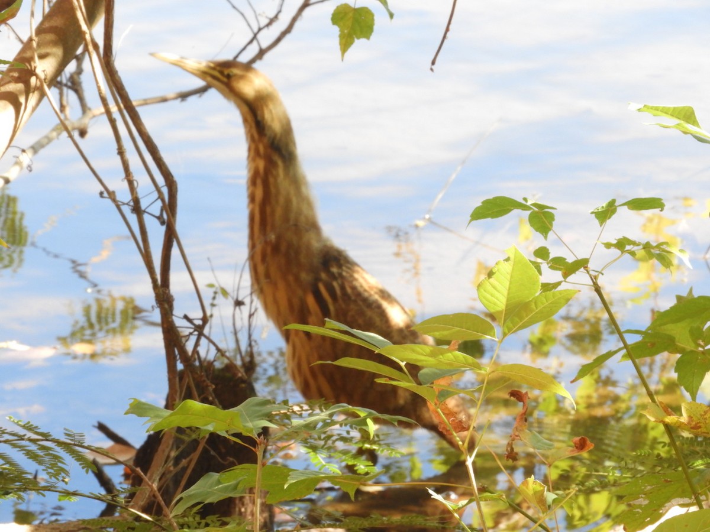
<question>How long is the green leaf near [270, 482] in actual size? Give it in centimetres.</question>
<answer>17.2</answer>
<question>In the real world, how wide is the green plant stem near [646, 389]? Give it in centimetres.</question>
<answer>0.4</answer>
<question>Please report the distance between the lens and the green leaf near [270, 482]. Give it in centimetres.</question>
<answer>106.4</answer>
